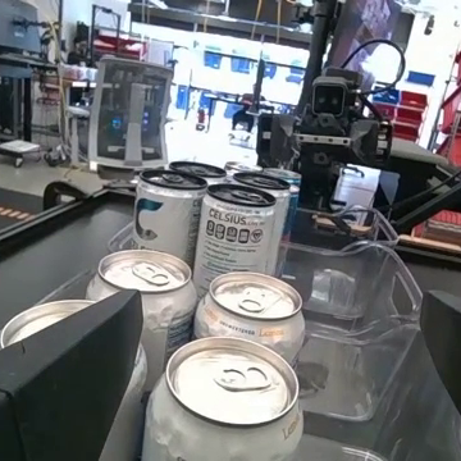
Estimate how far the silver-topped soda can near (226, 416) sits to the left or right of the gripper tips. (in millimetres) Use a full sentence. The arm's lateral step to align the jaws with the silver-topped soda can near (226, 416) is 20 mm left.
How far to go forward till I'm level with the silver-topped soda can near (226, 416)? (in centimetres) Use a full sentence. The approach-axis offset between the TCP and the silver-topped soda can near (226, 416) is 2.3 cm.
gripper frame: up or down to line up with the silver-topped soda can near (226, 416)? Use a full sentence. In the gripper frame, pointing straight at the silver-topped soda can near (226, 416) requires the gripper to move down.
